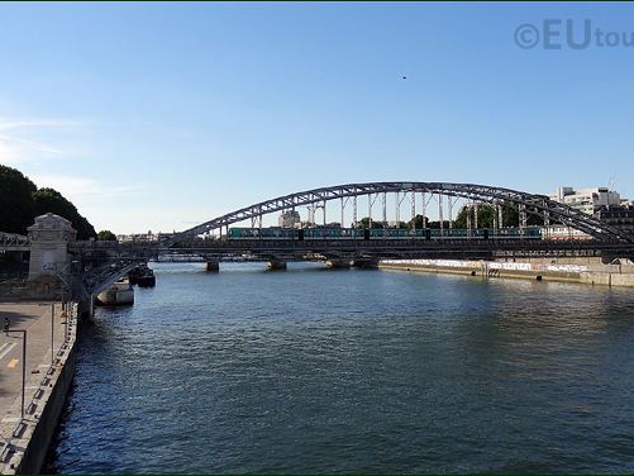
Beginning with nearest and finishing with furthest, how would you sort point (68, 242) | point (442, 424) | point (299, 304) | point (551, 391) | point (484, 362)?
point (442, 424), point (551, 391), point (484, 362), point (68, 242), point (299, 304)

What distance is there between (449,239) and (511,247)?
20.5ft

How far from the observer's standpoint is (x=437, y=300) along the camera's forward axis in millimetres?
69180

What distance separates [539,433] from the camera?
21.6 meters

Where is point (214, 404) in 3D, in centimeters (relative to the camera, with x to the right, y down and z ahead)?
(-431, 699, 2538)

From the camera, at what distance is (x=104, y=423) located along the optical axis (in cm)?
2280

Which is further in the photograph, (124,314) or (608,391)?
(124,314)

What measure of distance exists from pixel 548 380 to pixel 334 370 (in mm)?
10394

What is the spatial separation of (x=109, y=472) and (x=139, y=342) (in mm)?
22951

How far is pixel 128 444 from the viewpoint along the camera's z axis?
2049cm

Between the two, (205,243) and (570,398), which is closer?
(570,398)

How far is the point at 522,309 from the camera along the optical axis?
58286mm

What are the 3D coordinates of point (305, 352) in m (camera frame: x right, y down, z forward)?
(-0.70, 6.89, 36.53)

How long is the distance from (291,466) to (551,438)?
913cm

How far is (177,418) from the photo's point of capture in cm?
2340

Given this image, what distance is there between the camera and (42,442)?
59.2ft

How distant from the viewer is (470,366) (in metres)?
32.7

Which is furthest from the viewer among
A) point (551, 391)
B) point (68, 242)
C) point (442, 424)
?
point (68, 242)

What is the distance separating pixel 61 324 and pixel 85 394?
11.4 meters

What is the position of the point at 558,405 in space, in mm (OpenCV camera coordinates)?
(9809, 6815, 24972)

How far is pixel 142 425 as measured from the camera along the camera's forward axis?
22411 millimetres

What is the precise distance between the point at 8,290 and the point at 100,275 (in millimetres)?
7382

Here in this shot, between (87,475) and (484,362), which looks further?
(484,362)
